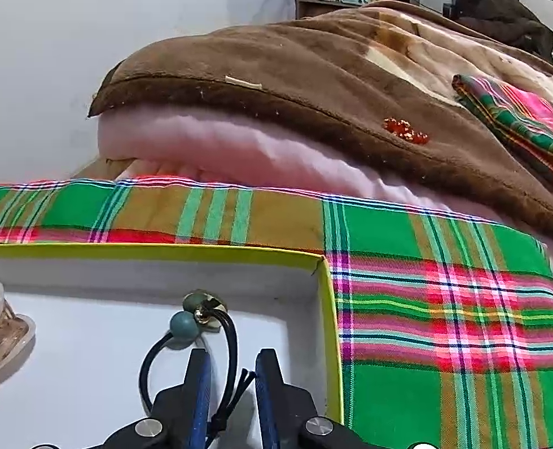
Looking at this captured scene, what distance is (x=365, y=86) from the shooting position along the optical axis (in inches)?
15.94

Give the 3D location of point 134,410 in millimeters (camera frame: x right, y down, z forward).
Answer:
(-57, 75, 118)

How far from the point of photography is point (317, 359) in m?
0.13

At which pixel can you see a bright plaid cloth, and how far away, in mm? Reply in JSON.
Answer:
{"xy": [447, 301], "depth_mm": 165}

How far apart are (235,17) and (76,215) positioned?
5.212 ft

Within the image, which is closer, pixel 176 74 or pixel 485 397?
pixel 485 397

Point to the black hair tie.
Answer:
[229,347]

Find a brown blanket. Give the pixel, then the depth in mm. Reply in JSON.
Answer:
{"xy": [288, 82], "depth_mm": 357}

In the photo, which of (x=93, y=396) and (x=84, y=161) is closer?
(x=93, y=396)

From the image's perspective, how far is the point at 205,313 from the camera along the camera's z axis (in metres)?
0.14

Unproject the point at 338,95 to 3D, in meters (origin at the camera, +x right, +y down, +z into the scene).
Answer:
(0.073, -0.146, 0.371)

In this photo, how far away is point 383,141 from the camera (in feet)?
1.05

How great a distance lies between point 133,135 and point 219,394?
32.2 centimetres

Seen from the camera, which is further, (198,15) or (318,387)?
(198,15)

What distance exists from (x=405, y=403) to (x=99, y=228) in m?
0.19

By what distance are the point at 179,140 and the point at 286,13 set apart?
1.92m

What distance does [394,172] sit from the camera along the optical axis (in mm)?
310

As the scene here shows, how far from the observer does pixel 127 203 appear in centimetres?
21.1

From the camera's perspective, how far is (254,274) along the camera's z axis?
14.9cm

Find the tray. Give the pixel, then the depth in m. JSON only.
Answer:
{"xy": [323, 290], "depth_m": 0.136}

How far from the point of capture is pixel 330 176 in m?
0.31
